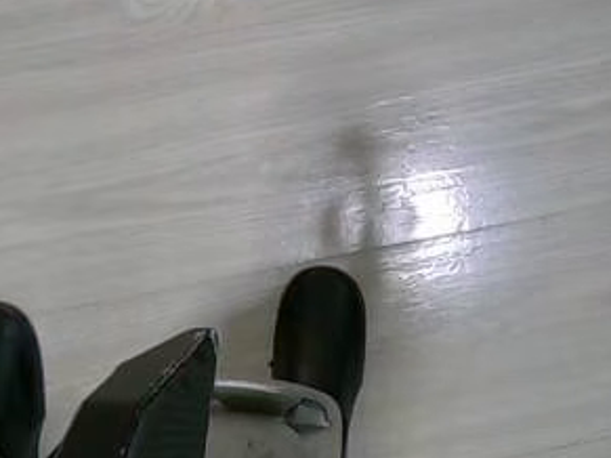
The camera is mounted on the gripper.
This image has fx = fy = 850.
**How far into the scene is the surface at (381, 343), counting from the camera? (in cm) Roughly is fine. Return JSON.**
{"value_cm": 65}

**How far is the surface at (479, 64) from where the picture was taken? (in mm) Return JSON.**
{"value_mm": 624}

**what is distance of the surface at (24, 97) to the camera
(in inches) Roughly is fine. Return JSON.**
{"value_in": 26}

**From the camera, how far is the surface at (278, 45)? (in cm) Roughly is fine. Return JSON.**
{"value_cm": 63}

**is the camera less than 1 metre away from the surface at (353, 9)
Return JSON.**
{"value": true}

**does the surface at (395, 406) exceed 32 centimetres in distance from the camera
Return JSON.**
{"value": true}

